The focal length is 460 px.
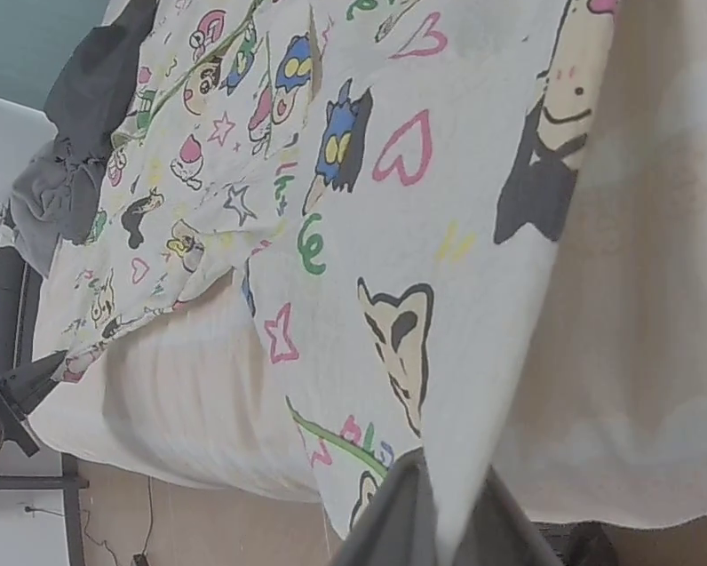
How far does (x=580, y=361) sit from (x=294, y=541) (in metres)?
0.977

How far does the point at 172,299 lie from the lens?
0.948ft

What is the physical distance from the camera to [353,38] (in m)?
0.173

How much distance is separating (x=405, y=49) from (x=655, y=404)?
128 millimetres

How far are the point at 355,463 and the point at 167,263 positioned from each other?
0.206 meters

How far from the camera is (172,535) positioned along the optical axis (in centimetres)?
137.3

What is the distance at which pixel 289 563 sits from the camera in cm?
93.0

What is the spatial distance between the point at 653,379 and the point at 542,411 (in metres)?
0.033

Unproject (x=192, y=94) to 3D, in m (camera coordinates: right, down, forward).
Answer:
(-0.124, -0.136, 0.322)

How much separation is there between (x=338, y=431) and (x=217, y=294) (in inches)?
5.82

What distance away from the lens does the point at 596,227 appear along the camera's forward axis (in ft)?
0.363

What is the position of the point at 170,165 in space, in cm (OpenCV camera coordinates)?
(-13.4, -8.1, 32.1)

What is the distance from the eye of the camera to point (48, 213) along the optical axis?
0.892 meters

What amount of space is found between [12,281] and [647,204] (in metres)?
2.796

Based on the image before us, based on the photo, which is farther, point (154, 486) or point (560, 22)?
point (154, 486)

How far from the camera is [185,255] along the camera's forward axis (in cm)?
27.6

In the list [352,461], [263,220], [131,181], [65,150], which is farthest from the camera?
[65,150]

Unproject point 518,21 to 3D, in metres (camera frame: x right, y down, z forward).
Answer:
(0.045, -0.073, 0.111)

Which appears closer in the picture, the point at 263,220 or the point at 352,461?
the point at 352,461

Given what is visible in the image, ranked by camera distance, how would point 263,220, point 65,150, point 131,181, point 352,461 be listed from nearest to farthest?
1. point 352,461
2. point 263,220
3. point 131,181
4. point 65,150

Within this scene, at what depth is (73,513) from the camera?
228.3 cm

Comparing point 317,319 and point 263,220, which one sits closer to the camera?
point 317,319

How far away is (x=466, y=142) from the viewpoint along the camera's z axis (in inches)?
4.29
